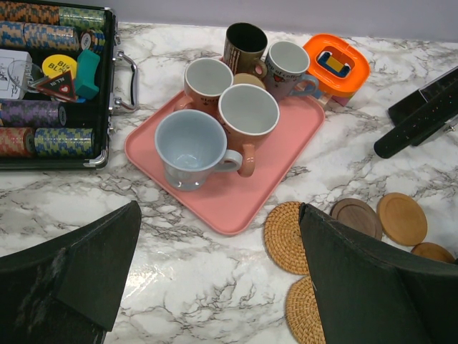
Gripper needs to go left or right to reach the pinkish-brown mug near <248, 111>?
right
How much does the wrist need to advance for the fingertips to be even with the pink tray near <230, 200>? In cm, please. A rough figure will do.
16 cm from the fingertips.
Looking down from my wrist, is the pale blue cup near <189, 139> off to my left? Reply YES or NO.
YES.
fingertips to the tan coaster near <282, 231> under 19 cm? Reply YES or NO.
NO.
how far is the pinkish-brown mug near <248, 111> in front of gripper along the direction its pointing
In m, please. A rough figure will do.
0.24 m in the pointing direction.
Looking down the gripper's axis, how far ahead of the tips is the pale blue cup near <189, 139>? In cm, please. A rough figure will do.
20 cm or so.
